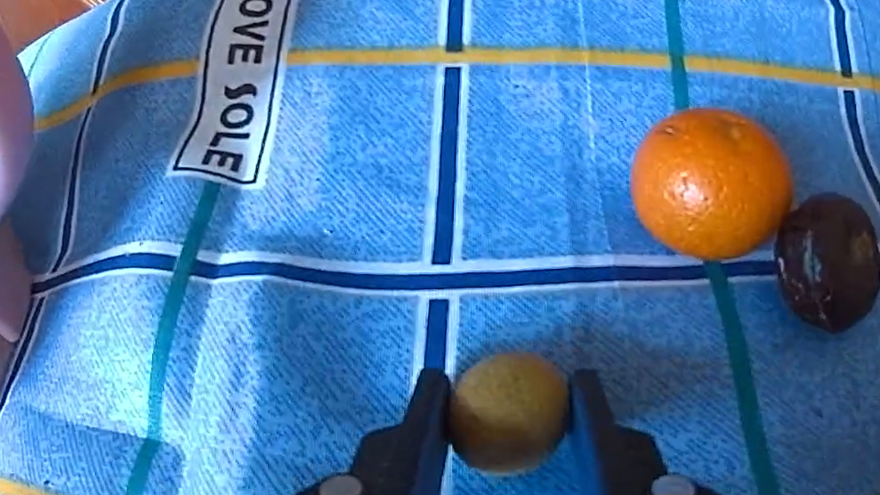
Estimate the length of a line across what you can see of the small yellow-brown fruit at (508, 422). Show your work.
True size ≈ 2.6 cm
Opposite edges: (507, 475), (511, 351)
Size in the image = √((511 − 507)² + (475 − 351)²) = 124 px
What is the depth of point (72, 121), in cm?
17.3
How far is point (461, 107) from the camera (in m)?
0.17
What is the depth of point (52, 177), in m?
0.17
